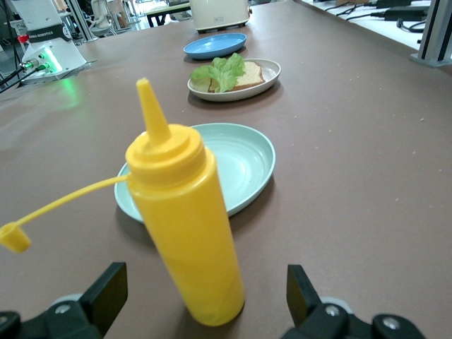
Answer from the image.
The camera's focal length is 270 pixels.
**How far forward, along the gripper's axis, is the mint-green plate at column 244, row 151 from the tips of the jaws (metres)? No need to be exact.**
0.21 m forward.

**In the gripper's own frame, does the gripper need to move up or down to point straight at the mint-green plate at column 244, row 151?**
You'd move up.

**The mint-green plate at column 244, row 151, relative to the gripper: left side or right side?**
Should be right.

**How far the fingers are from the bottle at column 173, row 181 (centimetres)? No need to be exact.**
The bottle at column 173, row 181 is 7 cm away.

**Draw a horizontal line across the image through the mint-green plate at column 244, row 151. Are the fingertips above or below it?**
In the image, the fingertips are below the mint-green plate at column 244, row 151.

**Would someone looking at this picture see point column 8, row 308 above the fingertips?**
No.

